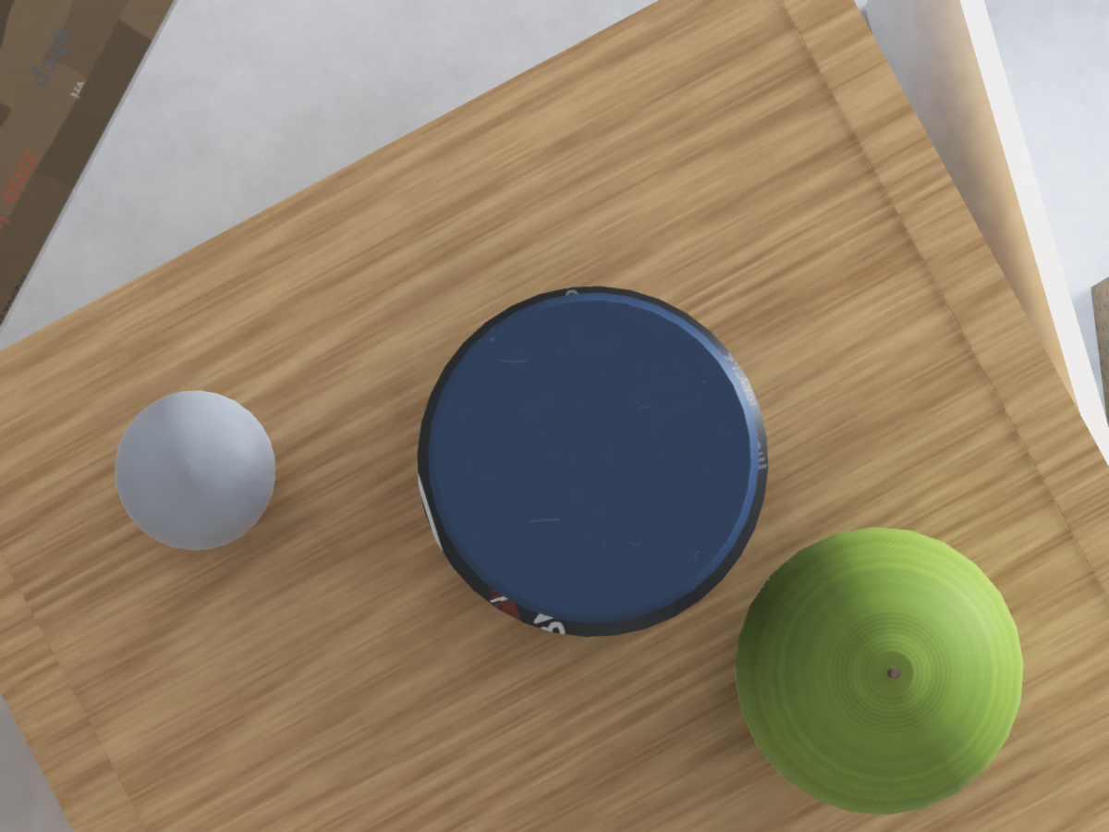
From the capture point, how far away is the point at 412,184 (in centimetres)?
89.8

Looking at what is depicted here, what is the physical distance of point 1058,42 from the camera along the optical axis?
4.293ft

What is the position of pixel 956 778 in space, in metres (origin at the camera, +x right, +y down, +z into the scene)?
(0.103, 0.093, 0.836)

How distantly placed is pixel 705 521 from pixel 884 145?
16.7 cm

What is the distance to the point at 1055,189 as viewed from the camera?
4.282ft

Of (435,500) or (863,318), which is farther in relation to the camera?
(863,318)

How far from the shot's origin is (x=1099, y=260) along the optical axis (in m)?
1.30

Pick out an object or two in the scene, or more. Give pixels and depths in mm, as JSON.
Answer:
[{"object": "ball", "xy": [195, 470], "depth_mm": 851}]

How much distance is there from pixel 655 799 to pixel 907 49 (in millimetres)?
434

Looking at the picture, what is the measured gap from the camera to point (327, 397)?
2.935 ft

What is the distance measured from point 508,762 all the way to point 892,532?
0.13 m

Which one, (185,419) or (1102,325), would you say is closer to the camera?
(185,419)

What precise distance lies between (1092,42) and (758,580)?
1.600 ft

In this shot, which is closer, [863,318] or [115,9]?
[863,318]

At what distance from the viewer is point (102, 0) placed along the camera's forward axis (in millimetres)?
2114

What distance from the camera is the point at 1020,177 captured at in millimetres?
1087

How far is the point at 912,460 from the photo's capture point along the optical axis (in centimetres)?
89.3

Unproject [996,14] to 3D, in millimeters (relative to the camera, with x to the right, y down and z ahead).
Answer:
(178, -162, 1309)
